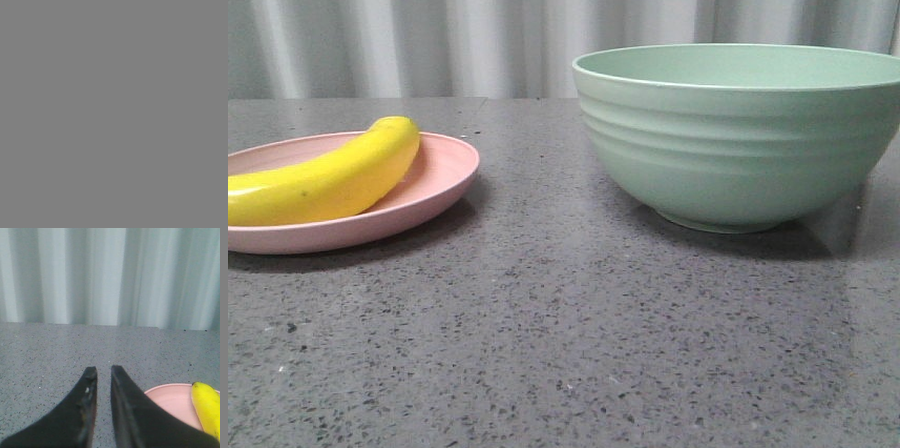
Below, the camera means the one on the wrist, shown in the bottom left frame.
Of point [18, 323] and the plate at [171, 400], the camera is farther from point [18, 323].
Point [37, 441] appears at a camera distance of 5 centimeters.
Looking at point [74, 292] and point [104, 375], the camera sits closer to point [104, 375].
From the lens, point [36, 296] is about 63 centimeters away.
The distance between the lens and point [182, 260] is 60 centimeters.
